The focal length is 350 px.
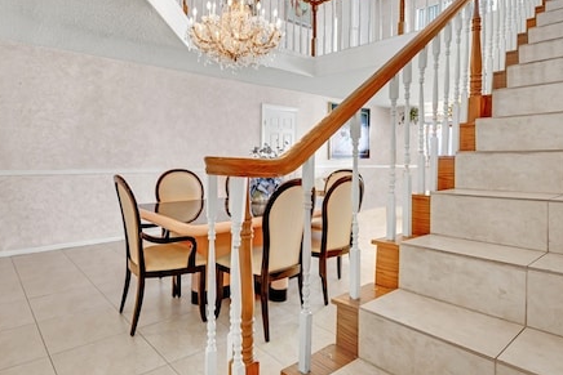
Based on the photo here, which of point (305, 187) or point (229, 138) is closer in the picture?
point (305, 187)

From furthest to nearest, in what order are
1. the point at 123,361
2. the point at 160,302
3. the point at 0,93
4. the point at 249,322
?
the point at 0,93
the point at 160,302
the point at 123,361
the point at 249,322

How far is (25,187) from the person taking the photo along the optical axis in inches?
152

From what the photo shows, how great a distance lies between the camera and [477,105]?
83.1 inches

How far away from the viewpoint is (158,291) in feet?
9.88

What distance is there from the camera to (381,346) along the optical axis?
1.31 m

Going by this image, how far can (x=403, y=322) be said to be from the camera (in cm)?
126

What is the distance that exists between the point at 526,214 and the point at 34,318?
117 inches

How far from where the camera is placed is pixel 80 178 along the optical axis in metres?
4.25

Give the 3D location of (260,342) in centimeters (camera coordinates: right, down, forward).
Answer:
(-14, 95, 227)

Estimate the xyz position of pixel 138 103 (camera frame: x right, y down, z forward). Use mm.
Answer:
(-1974, -1162, 4625)

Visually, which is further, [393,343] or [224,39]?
[224,39]

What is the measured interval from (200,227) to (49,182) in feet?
9.33

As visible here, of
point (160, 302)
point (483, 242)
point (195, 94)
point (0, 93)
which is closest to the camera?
point (483, 242)

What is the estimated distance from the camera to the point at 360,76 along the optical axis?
17.9ft

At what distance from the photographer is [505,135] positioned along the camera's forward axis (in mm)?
1918

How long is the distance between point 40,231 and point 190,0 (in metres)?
3.46

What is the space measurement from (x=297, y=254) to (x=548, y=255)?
1.40m

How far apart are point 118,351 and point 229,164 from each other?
166cm

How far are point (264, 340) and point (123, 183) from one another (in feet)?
4.43

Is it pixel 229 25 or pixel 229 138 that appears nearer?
pixel 229 25

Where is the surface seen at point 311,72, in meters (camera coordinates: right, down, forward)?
(0.45, -1.79, 5.33)

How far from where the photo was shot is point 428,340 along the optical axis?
3.91 feet
